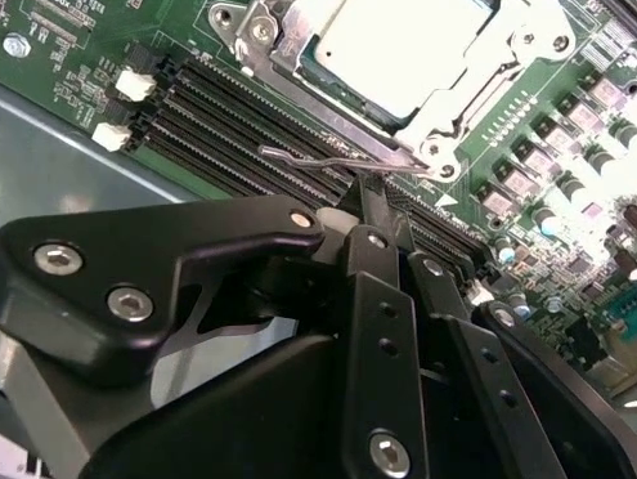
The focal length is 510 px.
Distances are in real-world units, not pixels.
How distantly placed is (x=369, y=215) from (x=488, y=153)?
0.234 feet

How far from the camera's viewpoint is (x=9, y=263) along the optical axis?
71mm

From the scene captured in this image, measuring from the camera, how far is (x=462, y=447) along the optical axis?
0.080m

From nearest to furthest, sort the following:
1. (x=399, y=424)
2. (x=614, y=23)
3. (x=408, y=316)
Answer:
(x=399, y=424) → (x=408, y=316) → (x=614, y=23)

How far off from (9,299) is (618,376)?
0.224m

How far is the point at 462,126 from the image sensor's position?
6.83 inches

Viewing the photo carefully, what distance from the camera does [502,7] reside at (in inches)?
5.91

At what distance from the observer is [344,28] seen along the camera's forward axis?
0.154 meters

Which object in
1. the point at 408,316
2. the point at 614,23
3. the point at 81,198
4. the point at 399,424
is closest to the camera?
the point at 399,424

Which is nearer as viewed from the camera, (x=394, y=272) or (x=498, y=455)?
(x=498, y=455)

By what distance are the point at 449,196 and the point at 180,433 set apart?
0.152 metres

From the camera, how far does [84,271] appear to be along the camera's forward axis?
2.95 inches

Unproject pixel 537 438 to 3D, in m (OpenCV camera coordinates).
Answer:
(0.034, 0.031, 0.078)

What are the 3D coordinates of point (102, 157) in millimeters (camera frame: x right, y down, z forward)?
(-77, -29, 182)

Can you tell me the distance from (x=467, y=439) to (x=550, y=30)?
0.134 metres

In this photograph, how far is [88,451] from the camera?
0.064 metres

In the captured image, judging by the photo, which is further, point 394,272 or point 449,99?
point 449,99

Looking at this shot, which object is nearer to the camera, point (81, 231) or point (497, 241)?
point (81, 231)

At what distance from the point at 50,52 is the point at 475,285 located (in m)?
0.173

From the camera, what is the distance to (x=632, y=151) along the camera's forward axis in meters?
0.174

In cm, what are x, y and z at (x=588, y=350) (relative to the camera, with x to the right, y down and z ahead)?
(11.6, 4.8, 21.5)

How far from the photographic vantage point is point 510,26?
15.3 cm

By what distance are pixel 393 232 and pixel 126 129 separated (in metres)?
0.097
